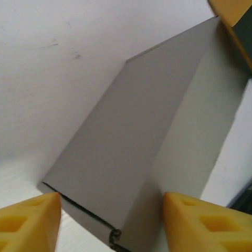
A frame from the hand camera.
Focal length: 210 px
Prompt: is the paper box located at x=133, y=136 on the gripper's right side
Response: Yes.

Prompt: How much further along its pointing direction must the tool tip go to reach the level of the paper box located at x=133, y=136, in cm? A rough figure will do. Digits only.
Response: 3

